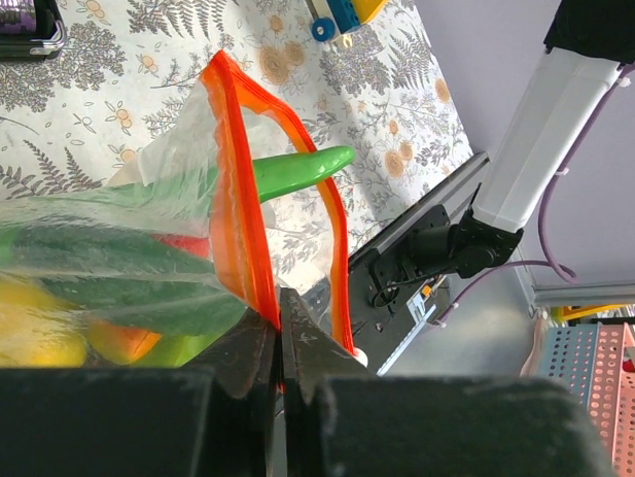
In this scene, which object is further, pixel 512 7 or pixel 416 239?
pixel 512 7

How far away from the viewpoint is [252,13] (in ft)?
1.593

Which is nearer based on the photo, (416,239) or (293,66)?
(293,66)

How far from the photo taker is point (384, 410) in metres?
0.033

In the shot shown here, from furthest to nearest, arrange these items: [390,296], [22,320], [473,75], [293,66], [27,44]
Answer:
[473,75]
[390,296]
[293,66]
[27,44]
[22,320]

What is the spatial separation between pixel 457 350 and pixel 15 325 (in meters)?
0.578

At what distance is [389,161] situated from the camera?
0.616 m

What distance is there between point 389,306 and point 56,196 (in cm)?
41.1

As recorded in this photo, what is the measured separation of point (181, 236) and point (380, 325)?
16.12 inches

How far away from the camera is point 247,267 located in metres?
0.126

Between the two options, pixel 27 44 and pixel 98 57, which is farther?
pixel 98 57

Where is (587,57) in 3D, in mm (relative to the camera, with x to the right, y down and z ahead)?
(202, -136, 346)

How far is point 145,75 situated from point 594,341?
2.625 ft

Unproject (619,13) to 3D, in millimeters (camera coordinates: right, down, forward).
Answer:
(205, -153, 316)

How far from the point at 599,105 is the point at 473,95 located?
1.411 feet

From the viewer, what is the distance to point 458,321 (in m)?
0.666

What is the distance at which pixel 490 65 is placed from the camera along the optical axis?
747 millimetres

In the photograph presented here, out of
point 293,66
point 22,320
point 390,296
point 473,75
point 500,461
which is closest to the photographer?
point 500,461

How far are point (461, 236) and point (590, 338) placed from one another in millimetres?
441

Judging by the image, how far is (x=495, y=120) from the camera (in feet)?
2.568

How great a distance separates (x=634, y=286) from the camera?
76.7cm

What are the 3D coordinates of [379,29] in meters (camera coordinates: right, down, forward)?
(0.089, -0.304, 0.651)

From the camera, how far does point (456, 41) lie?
758 millimetres
